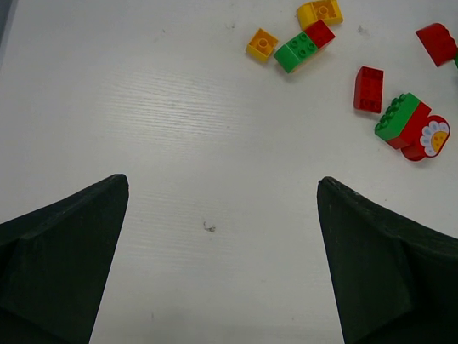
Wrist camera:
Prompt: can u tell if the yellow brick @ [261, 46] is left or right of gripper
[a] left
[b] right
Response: [b] right

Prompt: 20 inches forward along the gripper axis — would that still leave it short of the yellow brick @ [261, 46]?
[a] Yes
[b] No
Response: [b] No

